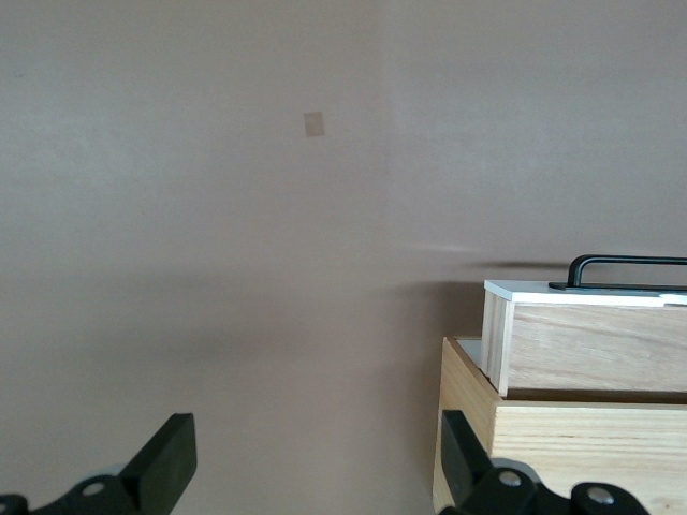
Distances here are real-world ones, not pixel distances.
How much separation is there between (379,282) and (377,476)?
0.29 meters

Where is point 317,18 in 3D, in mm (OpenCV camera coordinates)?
(-37, -300, 510)

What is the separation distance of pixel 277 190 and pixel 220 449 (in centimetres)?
37.6

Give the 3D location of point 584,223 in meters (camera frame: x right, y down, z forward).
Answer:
(0.318, -0.051, 0.553)

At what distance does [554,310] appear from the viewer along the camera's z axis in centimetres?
40.4

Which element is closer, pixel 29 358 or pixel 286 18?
pixel 286 18

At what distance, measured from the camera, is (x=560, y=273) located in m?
0.56

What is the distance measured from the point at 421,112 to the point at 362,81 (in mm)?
84

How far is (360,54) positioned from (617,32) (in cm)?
32.3

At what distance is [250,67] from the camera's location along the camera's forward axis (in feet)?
1.70

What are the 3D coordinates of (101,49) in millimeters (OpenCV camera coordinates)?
(-305, -264, 512)

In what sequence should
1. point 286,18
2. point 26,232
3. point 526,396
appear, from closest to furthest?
point 526,396
point 286,18
point 26,232

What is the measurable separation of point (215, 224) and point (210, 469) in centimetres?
35.4

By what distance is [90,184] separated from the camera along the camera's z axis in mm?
537

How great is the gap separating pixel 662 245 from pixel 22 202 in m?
0.85

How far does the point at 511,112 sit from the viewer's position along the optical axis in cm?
52.9

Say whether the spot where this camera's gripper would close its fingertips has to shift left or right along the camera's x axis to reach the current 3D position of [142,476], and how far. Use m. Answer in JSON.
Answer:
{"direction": "left", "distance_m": 0.046}

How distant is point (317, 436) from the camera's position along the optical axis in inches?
23.32

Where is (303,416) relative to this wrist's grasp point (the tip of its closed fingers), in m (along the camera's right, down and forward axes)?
(-0.052, 0.157, 0.424)

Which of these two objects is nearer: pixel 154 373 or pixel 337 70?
pixel 337 70

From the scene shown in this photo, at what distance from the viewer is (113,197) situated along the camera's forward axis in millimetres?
540

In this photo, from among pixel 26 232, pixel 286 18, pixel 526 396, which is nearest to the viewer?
pixel 526 396

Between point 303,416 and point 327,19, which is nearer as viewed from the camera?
point 327,19

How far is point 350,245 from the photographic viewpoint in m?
0.55

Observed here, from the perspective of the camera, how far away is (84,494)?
101 mm

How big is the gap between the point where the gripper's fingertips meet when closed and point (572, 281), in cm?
33.6

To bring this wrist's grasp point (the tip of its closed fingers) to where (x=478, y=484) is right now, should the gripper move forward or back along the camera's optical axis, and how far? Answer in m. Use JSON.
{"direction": "back", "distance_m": 0.059}
